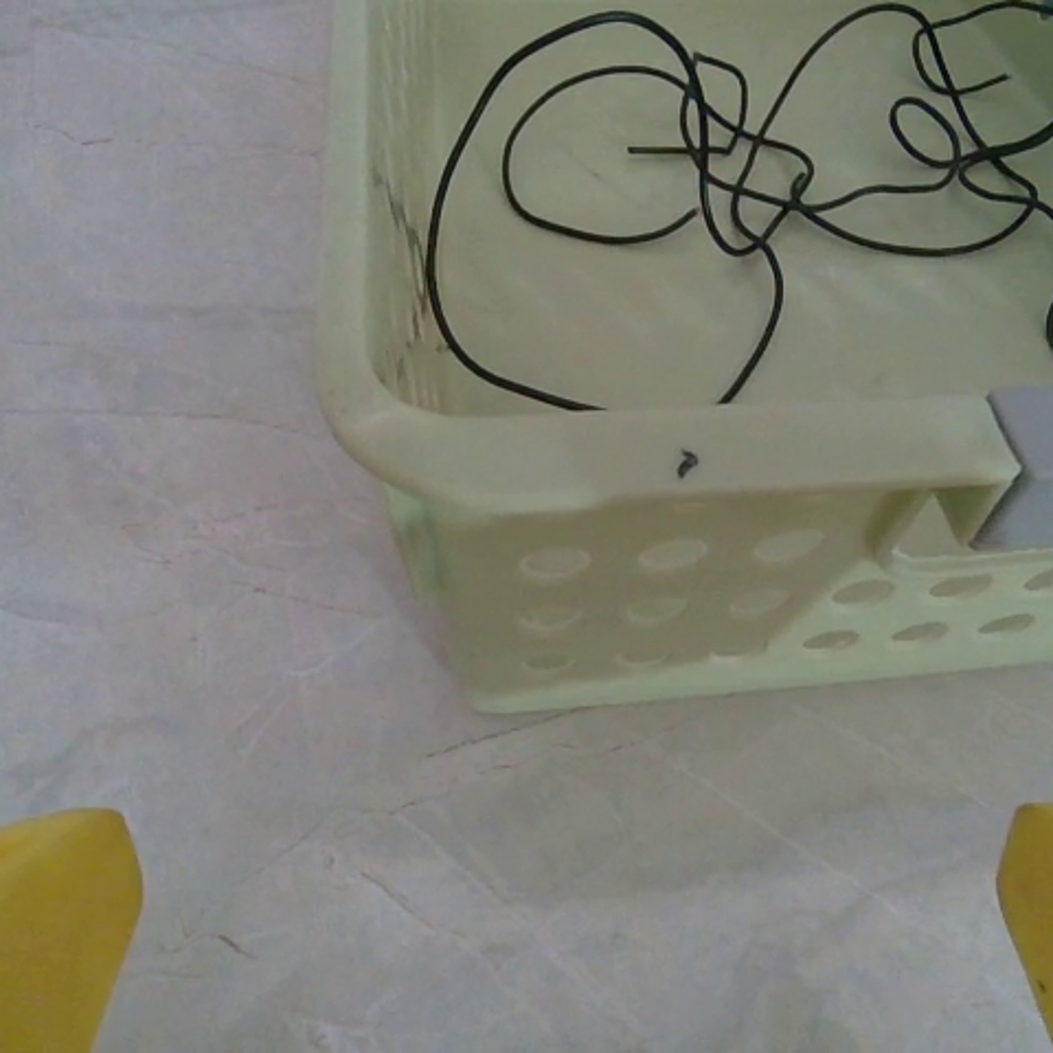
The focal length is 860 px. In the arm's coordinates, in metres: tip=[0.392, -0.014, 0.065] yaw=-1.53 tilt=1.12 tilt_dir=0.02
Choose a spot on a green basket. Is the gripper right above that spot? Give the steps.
Green basket: at (639, 450)
Where the gripper would land: (551, 950)
Gap right in the picture ≈ 0.005 m
Gap up in the picture ≈ 0.024 m
Picture right, in the arm's axes = (cos(yaw), sin(yaw)) = (cos(-1.53), sin(-1.53)) = (0.041, -0.999)
Picture up, in the arm's axes = (-sin(yaw), cos(yaw)) = (0.999, 0.041)
Move = gap right * picture right + gap up * picture up = 0.005 * (0.041, -0.999) + 0.024 * (0.999, 0.041) = (0.024, -0.004) m
Target = tip + move = (0.392, -0.014) + (0.024, -0.004) = (0.416, -0.018) m
Length of the move = sqrt(0.024^2 + (-0.004)^2) = 0.024 m
Lined up (within 0.02 m)? 0.024 >= 0.02, so no
